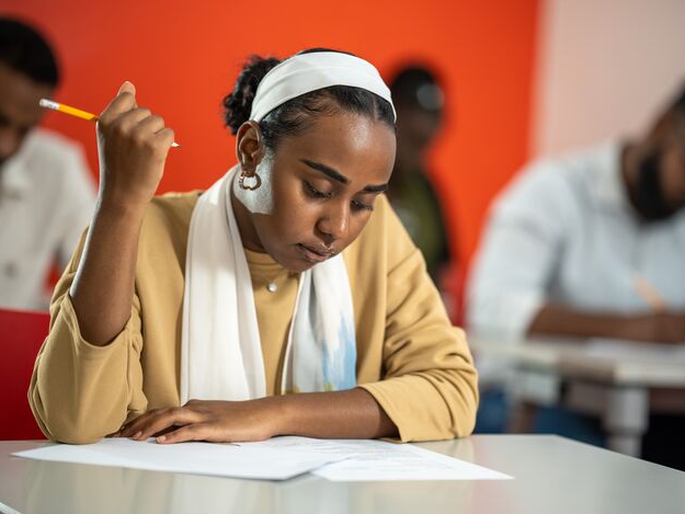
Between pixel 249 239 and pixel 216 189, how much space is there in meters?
0.09

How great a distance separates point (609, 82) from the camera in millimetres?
5012

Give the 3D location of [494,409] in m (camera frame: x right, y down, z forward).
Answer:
(0.53, 0.53, 3.59)

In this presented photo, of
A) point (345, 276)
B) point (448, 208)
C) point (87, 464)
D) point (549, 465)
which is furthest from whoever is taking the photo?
point (448, 208)

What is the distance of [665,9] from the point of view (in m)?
4.73

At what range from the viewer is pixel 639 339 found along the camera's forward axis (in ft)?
9.79

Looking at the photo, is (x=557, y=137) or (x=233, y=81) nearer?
(x=233, y=81)

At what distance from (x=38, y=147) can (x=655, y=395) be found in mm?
1940

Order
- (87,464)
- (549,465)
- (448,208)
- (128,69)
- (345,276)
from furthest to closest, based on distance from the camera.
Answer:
(448,208) > (128,69) > (345,276) > (549,465) > (87,464)

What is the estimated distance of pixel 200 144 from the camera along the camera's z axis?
12.1 ft

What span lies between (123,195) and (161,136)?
0.08 meters

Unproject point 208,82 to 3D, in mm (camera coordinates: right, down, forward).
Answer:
(-525, -684, 4095)

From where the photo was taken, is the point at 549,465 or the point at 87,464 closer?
the point at 87,464

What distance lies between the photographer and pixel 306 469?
1.12 m

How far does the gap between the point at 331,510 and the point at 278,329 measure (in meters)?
0.58

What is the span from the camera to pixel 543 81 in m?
5.43

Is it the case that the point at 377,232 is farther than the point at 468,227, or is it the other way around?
the point at 468,227

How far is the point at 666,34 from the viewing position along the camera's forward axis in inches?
186

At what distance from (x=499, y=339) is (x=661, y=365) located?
58 centimetres

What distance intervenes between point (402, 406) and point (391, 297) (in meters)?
0.24

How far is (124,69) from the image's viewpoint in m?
3.94

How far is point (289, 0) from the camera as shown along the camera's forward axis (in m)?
4.46

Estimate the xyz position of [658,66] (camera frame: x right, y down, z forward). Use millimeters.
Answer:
(1445, -873, 4749)
